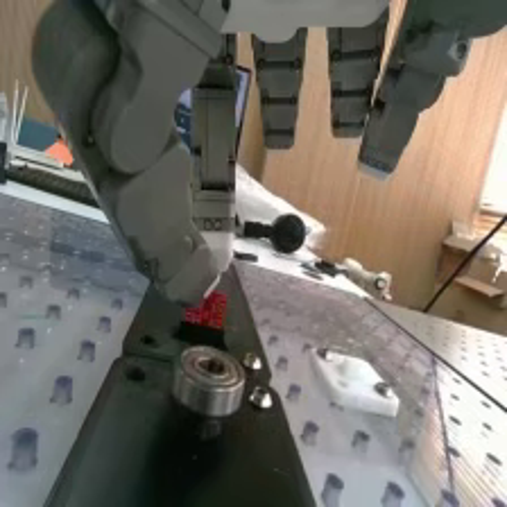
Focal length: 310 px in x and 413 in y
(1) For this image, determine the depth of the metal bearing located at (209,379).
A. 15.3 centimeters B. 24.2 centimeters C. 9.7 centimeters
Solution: C
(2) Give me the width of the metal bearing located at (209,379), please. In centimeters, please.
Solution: 2.1 centimeters
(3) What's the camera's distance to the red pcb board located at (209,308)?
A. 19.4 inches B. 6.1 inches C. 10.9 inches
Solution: B
